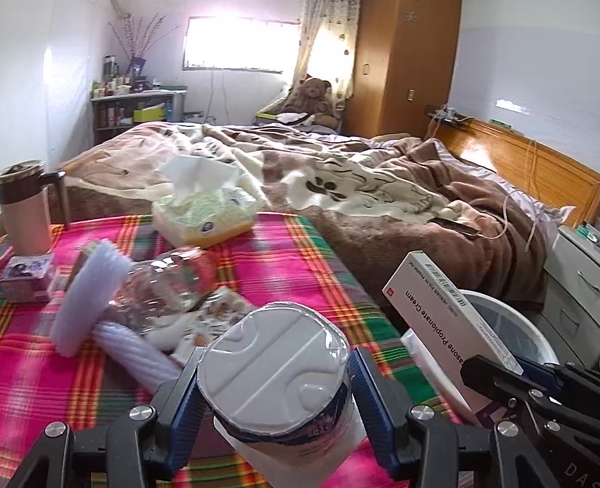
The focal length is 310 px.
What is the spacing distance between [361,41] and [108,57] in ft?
6.94

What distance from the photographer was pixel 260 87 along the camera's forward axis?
96.88 inches

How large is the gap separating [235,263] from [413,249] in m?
0.46

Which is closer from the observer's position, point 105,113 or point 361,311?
point 361,311

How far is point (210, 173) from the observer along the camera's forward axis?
1.400 feet

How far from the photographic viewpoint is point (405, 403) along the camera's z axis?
7.9 centimetres

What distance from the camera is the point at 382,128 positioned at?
6.616 feet

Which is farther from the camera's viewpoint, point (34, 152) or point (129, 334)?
point (34, 152)

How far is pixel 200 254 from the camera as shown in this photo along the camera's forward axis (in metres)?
0.29

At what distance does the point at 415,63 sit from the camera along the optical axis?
1808 millimetres

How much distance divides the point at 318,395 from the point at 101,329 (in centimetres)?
22.4

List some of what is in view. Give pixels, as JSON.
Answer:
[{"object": "plaid table", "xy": [13, 397]}]

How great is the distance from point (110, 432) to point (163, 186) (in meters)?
0.76

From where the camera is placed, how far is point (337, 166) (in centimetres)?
94.2

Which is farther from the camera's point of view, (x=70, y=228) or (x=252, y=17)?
(x=252, y=17)

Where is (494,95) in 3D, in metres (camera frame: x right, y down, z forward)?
(1.253, -0.987, 1.510)

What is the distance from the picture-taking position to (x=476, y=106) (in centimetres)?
168.8

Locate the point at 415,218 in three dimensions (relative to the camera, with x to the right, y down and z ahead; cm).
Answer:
(34.3, -8.0, 86.6)
